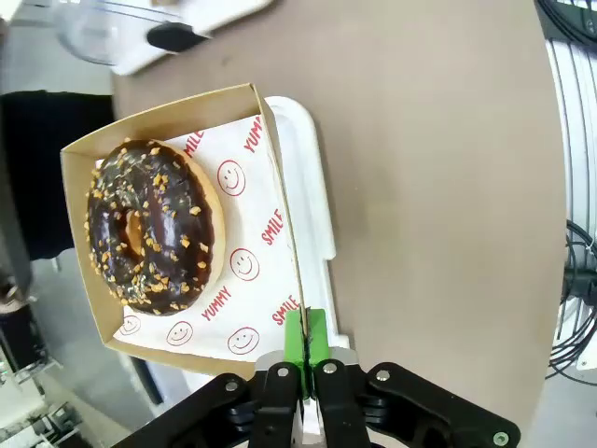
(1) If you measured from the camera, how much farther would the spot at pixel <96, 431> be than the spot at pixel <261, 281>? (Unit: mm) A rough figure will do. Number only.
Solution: 3477
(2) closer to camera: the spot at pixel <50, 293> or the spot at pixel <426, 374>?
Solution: spot at pixel <426, 374>
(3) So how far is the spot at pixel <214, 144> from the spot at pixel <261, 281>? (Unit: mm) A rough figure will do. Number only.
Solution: 77
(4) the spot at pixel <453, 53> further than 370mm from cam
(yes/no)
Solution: No
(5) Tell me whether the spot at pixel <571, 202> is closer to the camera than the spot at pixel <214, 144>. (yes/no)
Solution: No
